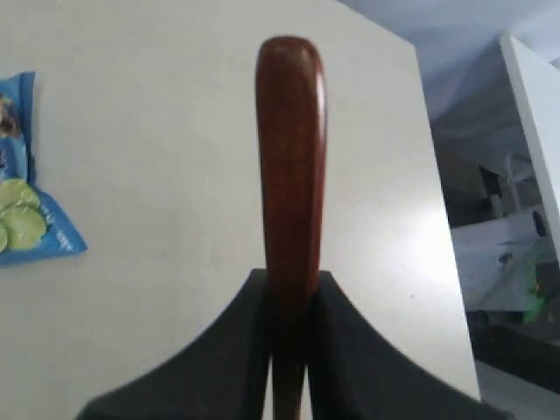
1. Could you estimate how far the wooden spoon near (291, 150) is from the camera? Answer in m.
0.076 m.
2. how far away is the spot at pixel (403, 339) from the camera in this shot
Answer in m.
0.472 m.
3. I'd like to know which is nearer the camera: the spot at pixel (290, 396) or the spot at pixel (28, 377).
The spot at pixel (290, 396).
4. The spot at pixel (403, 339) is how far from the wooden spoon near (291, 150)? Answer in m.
0.450 m.
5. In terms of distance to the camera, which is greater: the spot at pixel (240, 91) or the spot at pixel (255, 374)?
The spot at pixel (240, 91).
